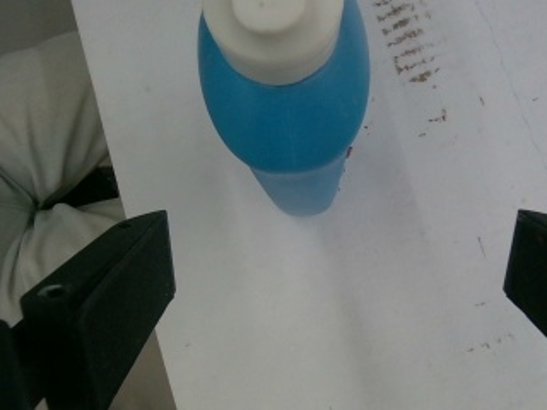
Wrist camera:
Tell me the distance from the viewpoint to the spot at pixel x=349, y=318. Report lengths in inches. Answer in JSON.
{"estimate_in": 10.0}
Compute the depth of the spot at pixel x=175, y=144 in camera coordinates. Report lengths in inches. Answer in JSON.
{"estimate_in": 11.1}
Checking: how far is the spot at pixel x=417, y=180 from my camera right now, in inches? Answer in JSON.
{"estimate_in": 10.2}
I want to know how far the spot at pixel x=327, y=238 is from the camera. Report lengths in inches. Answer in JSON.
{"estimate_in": 10.3}
